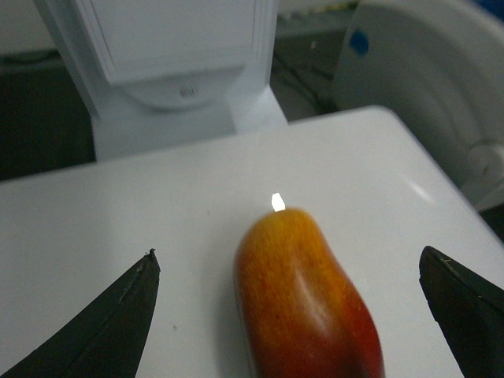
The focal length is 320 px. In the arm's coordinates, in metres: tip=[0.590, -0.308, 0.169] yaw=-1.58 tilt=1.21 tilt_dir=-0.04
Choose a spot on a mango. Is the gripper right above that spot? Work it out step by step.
Mango: pixel (307, 308)
Going straight down, the gripper lands at: (273, 314)
Gap right in the picture ≈ 0.015 m
Gap up in the picture ≈ 0.002 m
Picture right, in the arm's axes = (cos(yaw), sin(yaw)) = (cos(-1.58), sin(-1.58)) = (-0.009, -1.000)
Picture up, in the arm's axes = (-sin(yaw), cos(yaw)) = (1.000, -0.009)
Move = gap right × picture right + gap up × picture up = 0.015 × (-0.009, -1.000) + 0.002 × (1.000, -0.009) = (0.002, -0.015) m
New position = tip + move = (0.590, -0.308) + (0.002, -0.015) = (0.592, -0.323) m
Length of the move = √(0.002² + (-0.015)²) = 0.015 m
Lined up (within 0.02 m)? 0.015 < 0.02, so yes
